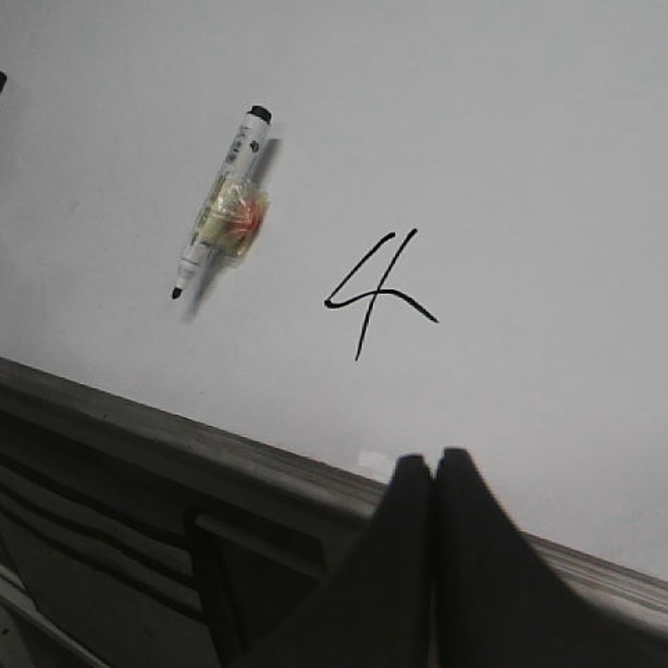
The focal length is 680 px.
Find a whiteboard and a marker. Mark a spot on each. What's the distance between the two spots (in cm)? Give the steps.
Whiteboard: at (647, 358), depth: about 28.9 cm
Marker: at (249, 142), depth: about 42.9 cm
Offset across the image: about 24.3 cm
Depth offset = 42.9 - 28.9 = 14.0 cm
Distance = sqrt(offset across the image^2 + depth offset^2) = sqrt(24.3^2 + 14.0^2) = 28.0 cm
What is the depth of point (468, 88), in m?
0.379
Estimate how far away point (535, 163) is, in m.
0.344
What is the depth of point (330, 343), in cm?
37.9
